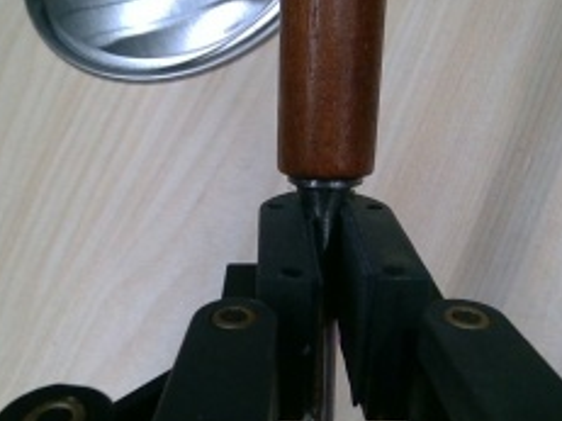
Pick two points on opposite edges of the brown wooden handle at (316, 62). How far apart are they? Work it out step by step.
Physical size ≈ 1.8 cm
Opposite edges: (280, 61), (379, 64)
Size in the image = sqrt((379 - 280)^2 + (64 - 61)^2) = 99 px
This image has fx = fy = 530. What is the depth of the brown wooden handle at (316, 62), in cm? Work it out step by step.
Distance = focal length * physical size / size in the image = 530 * 1.8 / 99 = 9.6 cm
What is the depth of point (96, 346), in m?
0.197
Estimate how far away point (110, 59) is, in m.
0.227
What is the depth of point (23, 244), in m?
0.214
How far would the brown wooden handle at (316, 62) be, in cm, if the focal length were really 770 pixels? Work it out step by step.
Distance = focal length * physical size / size in the image = 770 * 1.8 / 99 = 14.0 cm
